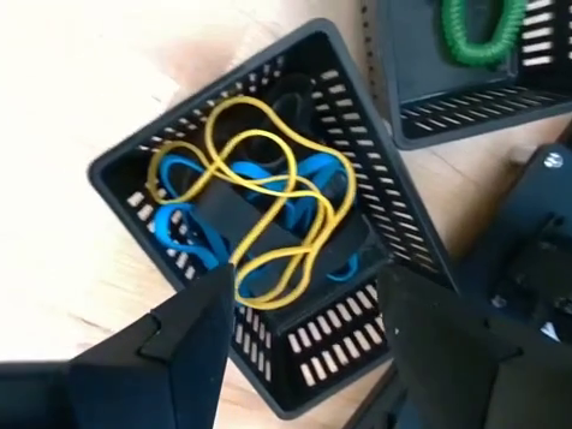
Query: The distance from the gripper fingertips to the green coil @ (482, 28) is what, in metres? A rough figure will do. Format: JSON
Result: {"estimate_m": 0.19}
